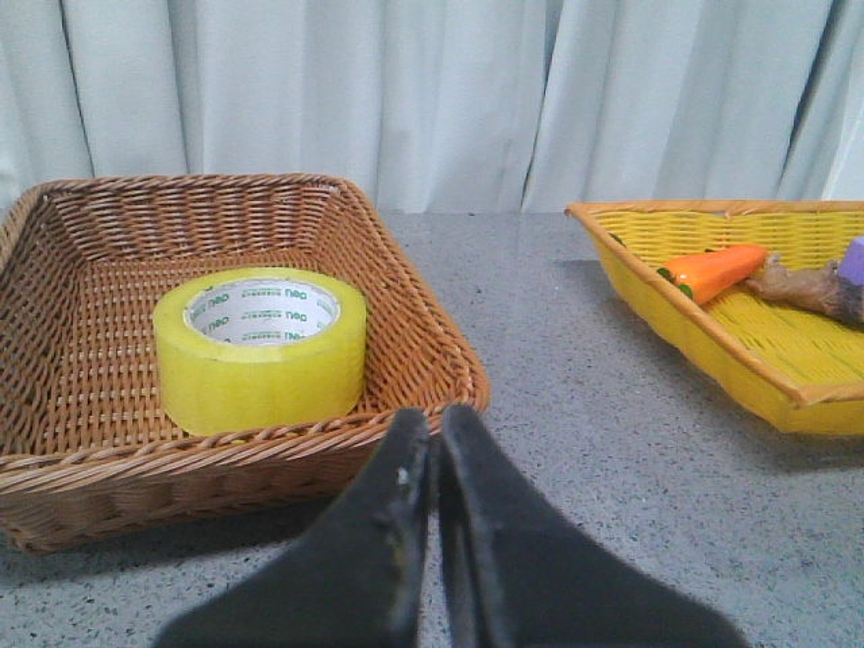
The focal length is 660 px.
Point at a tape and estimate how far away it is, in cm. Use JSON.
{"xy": [253, 323], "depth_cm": 39.6}
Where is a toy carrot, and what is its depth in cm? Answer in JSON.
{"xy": [704, 276], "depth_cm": 51.3}
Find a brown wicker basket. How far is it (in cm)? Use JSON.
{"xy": [97, 465], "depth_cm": 23.9}
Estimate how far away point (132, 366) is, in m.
0.387
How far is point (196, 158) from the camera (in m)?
0.632
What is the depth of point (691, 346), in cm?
42.4
